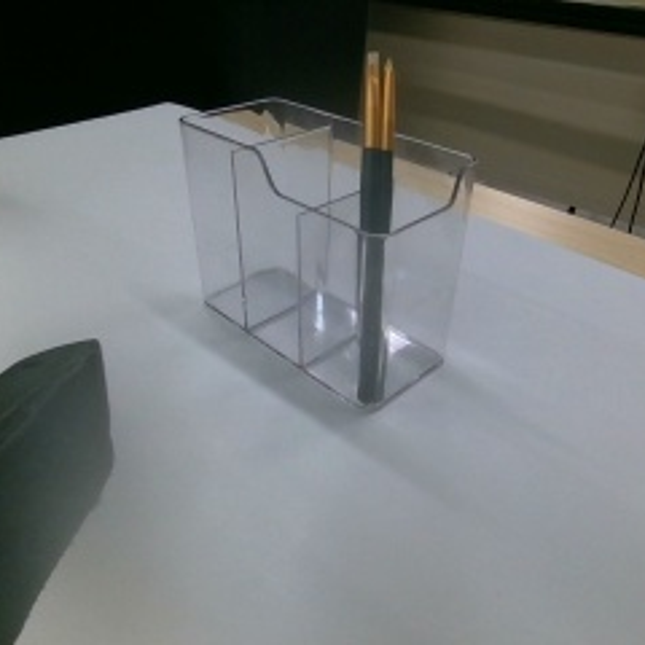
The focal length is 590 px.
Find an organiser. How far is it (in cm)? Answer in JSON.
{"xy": [329, 243], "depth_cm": 22.0}
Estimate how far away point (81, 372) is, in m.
0.07
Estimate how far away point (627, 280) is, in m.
0.34
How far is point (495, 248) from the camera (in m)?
0.38
